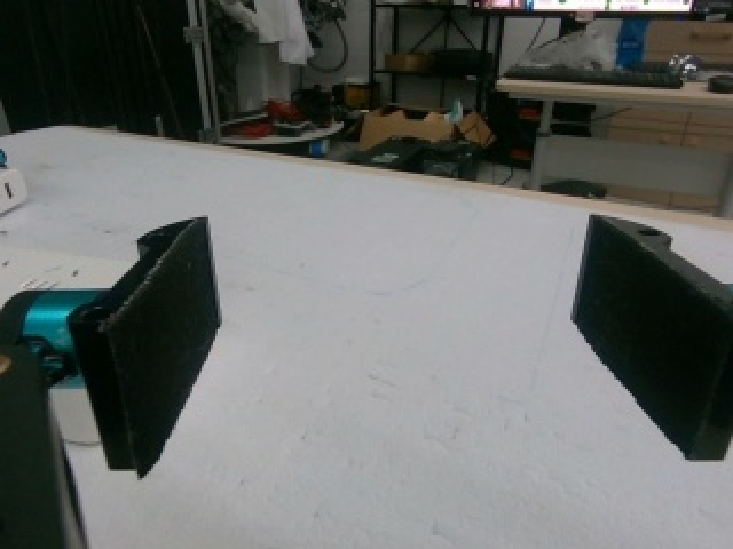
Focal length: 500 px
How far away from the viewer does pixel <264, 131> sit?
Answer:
Somewhere near 302.7 cm.
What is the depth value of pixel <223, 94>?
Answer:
Somewhere near 305.9 cm.
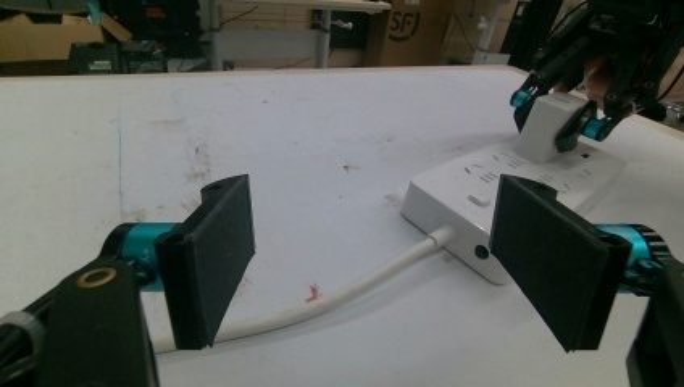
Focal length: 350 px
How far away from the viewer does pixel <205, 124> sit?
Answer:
Somewhere near 33.8 cm.
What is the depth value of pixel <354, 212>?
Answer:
Somewhere near 25.5 cm.
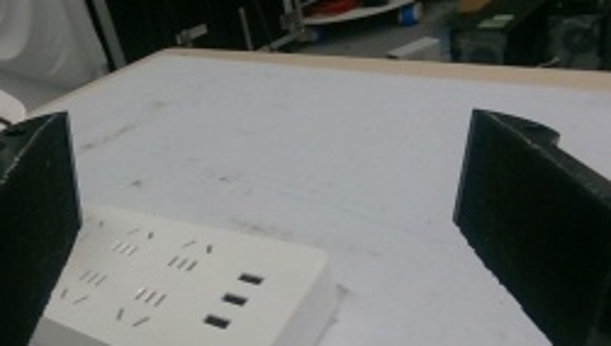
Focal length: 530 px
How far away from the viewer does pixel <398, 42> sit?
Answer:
Somewhere near 278.2 cm.
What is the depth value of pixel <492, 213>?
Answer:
Somewhere near 10.8 cm.
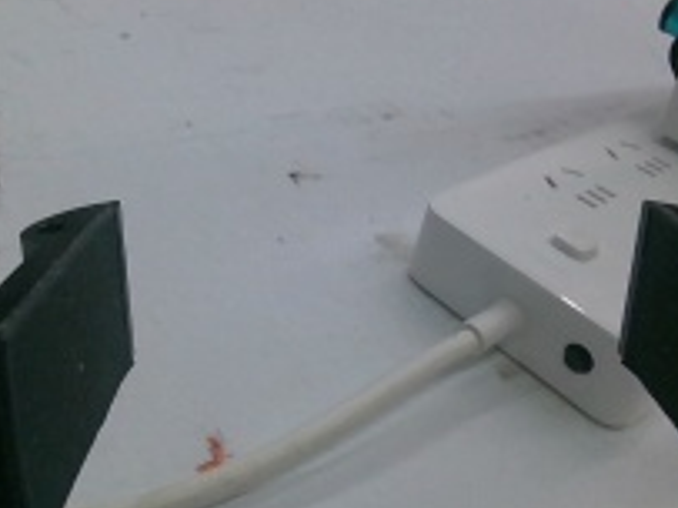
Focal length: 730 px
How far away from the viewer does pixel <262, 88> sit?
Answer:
Somewhere near 35.3 cm.
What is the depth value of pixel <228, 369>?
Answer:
Somewhere near 20.8 cm.
